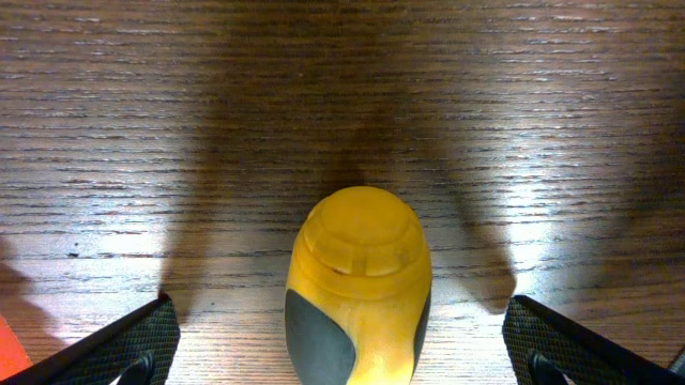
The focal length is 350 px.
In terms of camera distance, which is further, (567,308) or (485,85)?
(567,308)

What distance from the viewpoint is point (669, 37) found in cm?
6.4

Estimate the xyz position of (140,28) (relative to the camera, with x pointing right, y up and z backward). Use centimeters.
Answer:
(-3.6, 3.0, -6.2)

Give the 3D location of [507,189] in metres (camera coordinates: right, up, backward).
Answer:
(0.038, 0.001, -0.080)

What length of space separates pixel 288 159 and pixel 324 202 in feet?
0.06

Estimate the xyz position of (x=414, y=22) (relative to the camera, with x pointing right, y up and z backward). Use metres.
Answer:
(0.013, 0.031, -0.062)

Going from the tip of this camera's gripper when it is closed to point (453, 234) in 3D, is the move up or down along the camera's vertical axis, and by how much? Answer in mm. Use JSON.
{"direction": "up", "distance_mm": 23}

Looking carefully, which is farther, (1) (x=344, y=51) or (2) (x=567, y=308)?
(2) (x=567, y=308)

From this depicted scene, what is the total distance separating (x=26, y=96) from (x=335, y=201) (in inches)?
2.50

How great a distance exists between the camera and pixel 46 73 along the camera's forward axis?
2.58 inches

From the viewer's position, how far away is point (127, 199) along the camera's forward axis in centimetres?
7.9

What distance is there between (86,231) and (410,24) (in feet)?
0.28

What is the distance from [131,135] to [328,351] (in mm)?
59

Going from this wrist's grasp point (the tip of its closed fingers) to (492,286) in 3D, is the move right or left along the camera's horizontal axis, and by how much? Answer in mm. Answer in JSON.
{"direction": "right", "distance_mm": 42}

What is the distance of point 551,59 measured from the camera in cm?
6.6

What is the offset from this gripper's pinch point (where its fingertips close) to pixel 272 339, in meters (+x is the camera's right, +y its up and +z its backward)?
(-0.020, -0.010, -0.008)

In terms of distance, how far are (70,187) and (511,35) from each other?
0.10 m

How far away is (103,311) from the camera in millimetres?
96

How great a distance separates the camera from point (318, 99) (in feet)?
0.23

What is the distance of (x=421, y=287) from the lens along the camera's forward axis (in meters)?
0.06

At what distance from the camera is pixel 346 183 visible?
78 mm

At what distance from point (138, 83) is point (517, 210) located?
0.283ft

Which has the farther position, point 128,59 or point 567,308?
point 567,308

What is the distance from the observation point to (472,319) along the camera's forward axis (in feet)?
0.33

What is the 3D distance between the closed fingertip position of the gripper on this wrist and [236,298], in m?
0.03
